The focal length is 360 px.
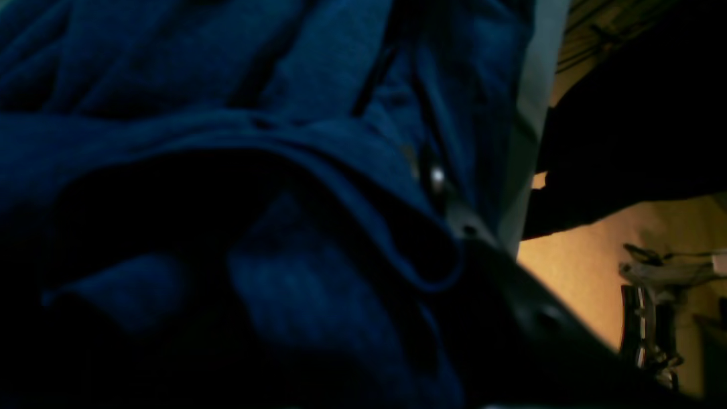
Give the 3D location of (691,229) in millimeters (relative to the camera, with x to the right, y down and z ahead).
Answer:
(2094, 161, 2135)

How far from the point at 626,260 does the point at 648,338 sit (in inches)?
14.73

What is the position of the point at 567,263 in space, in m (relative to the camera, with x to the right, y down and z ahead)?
(0.896, 0.258, 1.526)

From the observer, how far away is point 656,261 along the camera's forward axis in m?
1.744

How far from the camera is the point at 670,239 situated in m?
1.977

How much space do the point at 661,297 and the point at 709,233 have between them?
0.964 metres

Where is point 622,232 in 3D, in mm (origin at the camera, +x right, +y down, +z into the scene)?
(1347, 149, 1781)

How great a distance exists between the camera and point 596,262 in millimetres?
1618

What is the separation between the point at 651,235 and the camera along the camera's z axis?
1899 mm

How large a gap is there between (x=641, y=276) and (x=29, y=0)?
7.174 ft

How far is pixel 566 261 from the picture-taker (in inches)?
59.90

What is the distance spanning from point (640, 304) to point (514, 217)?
192.1 centimetres

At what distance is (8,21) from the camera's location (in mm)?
116

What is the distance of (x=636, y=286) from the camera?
65.73 inches

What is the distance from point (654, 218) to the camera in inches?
77.61

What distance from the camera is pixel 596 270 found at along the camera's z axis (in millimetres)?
1602
